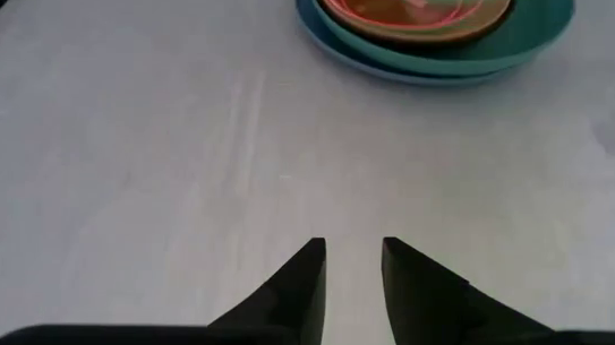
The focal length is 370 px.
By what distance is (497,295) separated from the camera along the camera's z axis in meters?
0.225

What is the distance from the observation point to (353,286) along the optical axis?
0.233 m

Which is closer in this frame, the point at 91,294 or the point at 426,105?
the point at 91,294

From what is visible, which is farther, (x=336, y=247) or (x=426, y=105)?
(x=426, y=105)

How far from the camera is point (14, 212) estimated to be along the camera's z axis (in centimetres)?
27.6

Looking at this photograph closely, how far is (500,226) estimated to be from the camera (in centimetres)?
25.2

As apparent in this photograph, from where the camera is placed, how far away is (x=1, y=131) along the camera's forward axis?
322mm

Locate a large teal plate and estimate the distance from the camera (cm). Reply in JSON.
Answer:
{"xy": [530, 32], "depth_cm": 32.2}

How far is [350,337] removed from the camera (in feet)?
0.707

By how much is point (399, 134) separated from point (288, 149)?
9.3 centimetres

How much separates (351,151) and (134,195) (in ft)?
0.560

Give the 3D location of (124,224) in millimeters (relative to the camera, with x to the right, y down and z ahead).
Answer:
(-132, 38, 266)

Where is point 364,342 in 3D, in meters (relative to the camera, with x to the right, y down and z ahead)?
(0.034, 0.102, 0.214)

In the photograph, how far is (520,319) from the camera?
0.060 m

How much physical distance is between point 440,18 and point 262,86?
0.172 m

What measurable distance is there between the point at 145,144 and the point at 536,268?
0.307 m

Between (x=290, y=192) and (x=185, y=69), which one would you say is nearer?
(x=290, y=192)

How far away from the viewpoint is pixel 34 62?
374 millimetres
